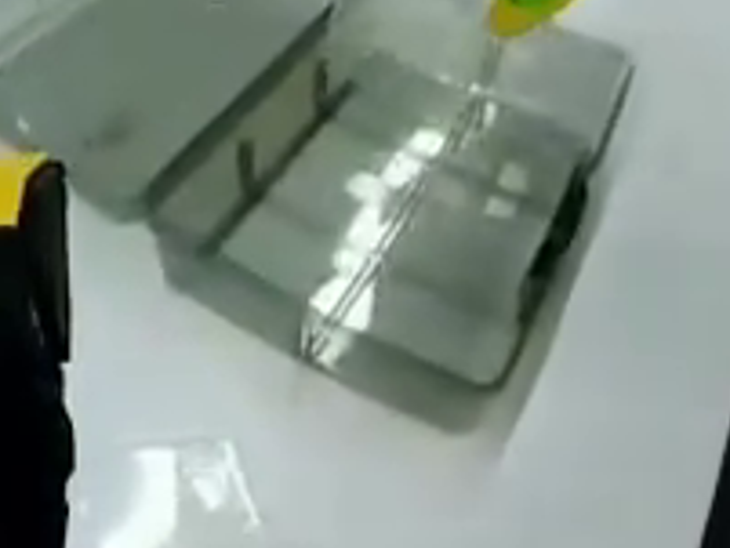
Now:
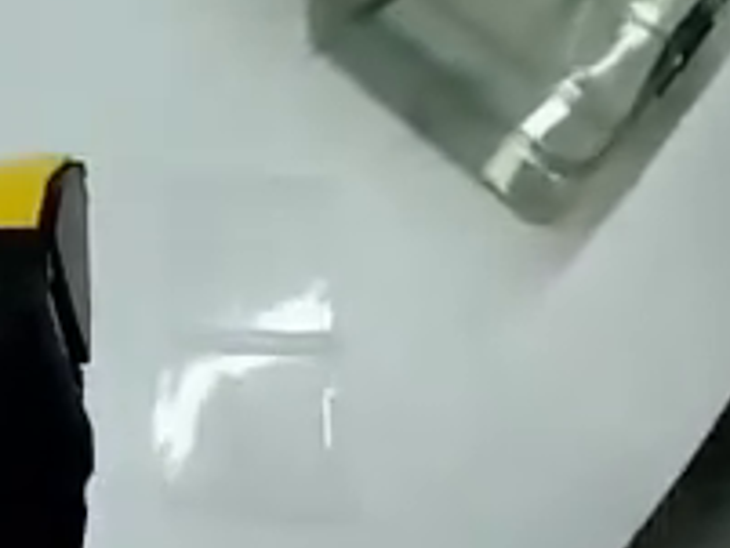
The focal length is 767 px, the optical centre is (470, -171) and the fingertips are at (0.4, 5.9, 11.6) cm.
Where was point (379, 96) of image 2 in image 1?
[254, 331]
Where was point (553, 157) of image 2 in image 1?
[458, 377]
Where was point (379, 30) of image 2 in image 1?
[238, 263]
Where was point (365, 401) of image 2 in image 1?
out of view
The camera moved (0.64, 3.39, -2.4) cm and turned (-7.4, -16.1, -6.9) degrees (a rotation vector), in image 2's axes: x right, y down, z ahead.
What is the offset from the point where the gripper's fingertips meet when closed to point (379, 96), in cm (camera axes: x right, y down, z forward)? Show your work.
In image 1: (254, 331)
Lens distortion: too large to triangulate
Depth by eye ≈ 24.6 cm
Right of the camera ≈ -3.1 cm
Down from the camera ≈ 9.0 cm
Offset = (right, down, depth) - fingertips = (-3.1, 9.0, 24.6) - (0.4, 5.9, 11.6) = (-3.5, 3.1, 13.0) cm
Between the fingers? no
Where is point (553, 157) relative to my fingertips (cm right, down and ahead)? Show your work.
In image 1: (458, 377)
Lens distortion: too large to triangulate
Depth by eye ≈ 19.5 cm
Right of the camera ≈ 2.3 cm
Down from the camera ≈ 9.0 cm
Offset = (right, down, depth) - fingertips = (2.3, 9.0, 19.5) - (0.4, 5.9, 11.6) = (1.9, 3.1, 7.9) cm
Between the fingers? no
